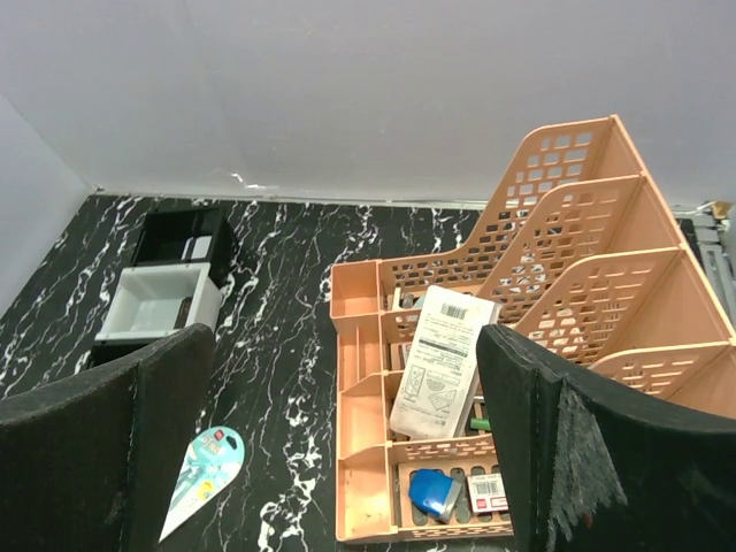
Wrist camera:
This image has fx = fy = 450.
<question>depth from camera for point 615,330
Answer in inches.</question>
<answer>approximately 17.7in</answer>
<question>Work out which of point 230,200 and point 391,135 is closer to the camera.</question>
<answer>point 391,135</answer>
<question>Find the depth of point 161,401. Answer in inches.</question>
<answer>approximately 4.3in</answer>
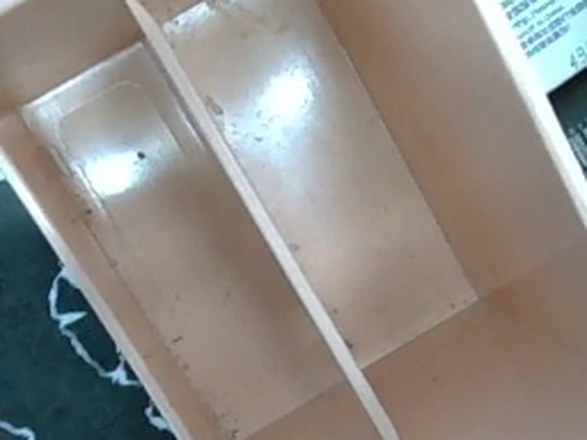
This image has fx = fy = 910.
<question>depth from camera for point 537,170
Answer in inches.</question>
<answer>approximately 4.2in</answer>
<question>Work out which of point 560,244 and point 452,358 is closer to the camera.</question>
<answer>point 560,244</answer>
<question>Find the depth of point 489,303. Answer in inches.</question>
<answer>approximately 6.6in</answer>
